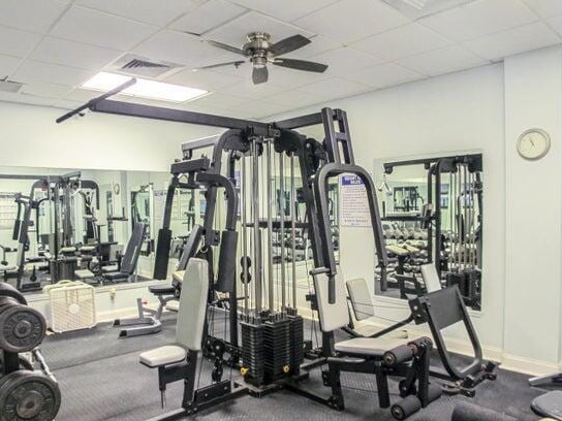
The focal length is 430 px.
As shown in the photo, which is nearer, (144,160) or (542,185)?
(542,185)

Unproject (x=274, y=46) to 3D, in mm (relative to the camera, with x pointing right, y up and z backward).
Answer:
(-43, 1051, -2785)

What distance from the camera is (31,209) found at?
199 inches

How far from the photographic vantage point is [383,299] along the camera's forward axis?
464 centimetres

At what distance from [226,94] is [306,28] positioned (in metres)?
1.89

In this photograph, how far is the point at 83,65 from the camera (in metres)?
3.65

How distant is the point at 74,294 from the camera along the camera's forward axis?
16.2ft

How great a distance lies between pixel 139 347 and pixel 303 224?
7.00 feet

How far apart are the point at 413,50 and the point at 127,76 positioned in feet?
8.36

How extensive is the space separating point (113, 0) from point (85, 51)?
0.94 m

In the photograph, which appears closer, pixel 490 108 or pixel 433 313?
pixel 433 313

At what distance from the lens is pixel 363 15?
9.18ft

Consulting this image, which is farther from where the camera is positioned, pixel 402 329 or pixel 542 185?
pixel 402 329

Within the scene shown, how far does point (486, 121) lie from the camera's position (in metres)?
3.88

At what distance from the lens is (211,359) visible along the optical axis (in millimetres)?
3575

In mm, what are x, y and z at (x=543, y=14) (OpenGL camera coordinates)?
(1708, 1270, -2817)

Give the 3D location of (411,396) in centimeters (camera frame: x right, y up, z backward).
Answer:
(85, -121, -273)

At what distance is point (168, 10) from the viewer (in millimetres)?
2681

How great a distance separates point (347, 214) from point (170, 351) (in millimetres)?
2813

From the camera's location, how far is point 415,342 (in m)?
2.84

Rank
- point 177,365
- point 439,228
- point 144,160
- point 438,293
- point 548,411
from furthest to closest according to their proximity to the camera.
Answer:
point 144,160
point 439,228
point 438,293
point 177,365
point 548,411

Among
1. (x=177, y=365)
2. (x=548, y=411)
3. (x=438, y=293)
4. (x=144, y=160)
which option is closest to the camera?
(x=548, y=411)

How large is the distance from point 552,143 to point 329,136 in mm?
1946
